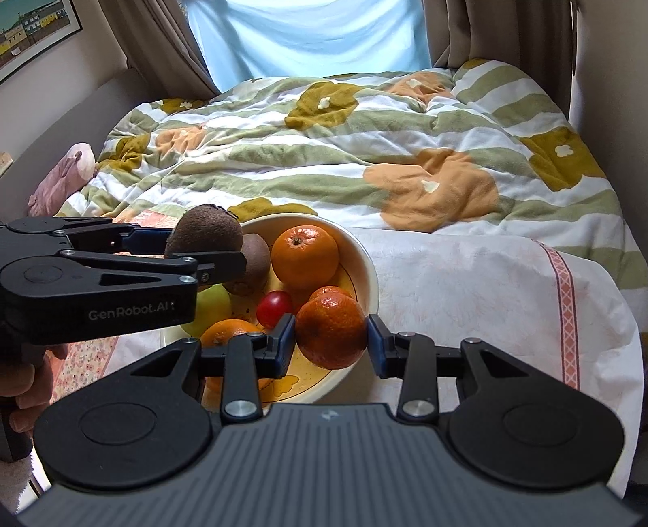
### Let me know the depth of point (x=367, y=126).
About 72.2 cm.

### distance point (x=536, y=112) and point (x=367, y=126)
Around 50.2 cm.

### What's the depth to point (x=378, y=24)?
Approximately 106.5 cm.

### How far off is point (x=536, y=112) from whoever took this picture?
Somewhere near 63.6 cm.

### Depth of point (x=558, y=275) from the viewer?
Roughly 21.5 cm from the viewpoint.

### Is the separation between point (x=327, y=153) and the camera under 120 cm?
Yes

